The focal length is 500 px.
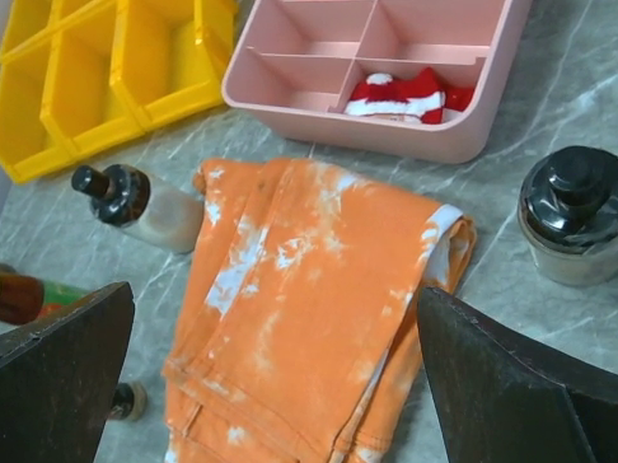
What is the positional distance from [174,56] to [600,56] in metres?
0.478

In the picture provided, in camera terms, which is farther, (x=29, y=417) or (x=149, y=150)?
(x=149, y=150)

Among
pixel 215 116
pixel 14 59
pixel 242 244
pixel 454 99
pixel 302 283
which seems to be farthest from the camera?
pixel 14 59

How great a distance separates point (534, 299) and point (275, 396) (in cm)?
21.2

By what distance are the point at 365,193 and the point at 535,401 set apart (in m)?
0.332

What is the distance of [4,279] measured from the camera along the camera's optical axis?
0.471m

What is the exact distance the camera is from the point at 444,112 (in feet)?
1.284

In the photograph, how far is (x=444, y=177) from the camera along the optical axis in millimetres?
428

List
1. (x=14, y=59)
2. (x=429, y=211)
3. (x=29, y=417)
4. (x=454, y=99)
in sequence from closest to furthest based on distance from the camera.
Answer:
(x=29, y=417)
(x=429, y=211)
(x=454, y=99)
(x=14, y=59)

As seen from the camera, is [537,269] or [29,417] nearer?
[29,417]

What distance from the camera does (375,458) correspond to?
35.9 centimetres

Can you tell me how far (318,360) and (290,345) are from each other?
0.030 metres

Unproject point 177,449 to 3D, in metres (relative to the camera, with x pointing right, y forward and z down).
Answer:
(-0.115, 0.428, 0.190)

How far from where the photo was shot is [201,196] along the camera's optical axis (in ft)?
1.798

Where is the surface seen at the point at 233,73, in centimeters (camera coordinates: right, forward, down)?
(-7.1, 46.5, -14.8)

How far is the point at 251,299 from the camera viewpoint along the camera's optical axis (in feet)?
1.445

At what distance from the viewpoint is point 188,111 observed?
554 millimetres

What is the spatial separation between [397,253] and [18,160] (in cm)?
57.1

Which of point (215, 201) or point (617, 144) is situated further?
point (215, 201)

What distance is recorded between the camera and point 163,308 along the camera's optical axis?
52.7 cm

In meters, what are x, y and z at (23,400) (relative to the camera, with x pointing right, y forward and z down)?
(-0.052, 0.089, 0.031)

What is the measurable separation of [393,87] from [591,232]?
201mm

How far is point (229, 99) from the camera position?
1.485ft
